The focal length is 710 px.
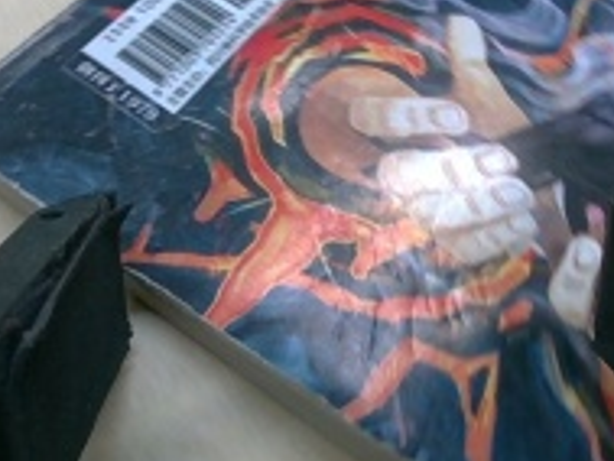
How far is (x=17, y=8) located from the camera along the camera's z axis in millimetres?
129

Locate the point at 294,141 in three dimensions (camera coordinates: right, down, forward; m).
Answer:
(-0.002, -0.013, 0.104)

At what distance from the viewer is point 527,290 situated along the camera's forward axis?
9.8 cm

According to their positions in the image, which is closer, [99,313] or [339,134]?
[99,313]

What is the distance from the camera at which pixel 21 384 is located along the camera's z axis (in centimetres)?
6.6

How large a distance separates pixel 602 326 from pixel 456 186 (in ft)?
0.092

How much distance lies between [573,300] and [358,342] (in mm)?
31

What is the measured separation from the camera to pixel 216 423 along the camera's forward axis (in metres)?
0.105

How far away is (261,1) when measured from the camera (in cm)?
12.3

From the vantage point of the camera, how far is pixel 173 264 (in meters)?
0.093

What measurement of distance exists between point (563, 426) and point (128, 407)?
0.060 m

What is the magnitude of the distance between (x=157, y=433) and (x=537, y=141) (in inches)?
2.91

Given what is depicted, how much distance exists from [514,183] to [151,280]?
0.182 ft

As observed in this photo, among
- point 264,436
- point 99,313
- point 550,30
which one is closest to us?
point 99,313

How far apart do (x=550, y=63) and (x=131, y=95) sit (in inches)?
2.95

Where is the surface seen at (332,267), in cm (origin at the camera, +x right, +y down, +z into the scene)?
(0.3, 0.5, 9.6)

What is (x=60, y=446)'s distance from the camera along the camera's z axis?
73 millimetres

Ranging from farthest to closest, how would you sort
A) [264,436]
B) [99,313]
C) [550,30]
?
[550,30], [264,436], [99,313]

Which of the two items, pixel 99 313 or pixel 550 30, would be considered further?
pixel 550 30

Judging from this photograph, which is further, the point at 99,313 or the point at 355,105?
the point at 355,105

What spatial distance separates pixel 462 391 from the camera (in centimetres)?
9.1

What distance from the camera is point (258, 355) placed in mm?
104

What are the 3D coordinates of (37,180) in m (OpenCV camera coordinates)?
(-0.037, -0.007, 0.095)
